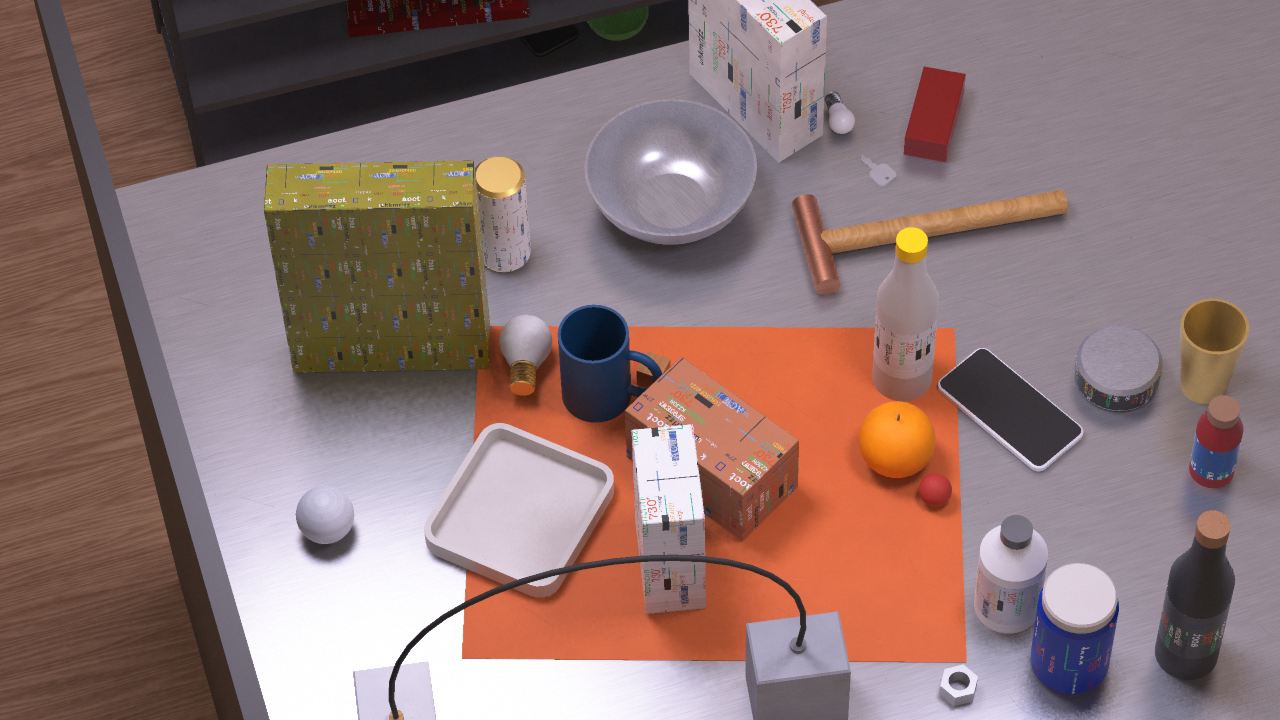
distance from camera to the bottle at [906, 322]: 3.42 m
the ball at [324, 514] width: 0.05 m
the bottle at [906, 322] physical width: 0.06 m
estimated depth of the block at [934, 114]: 3.70 m
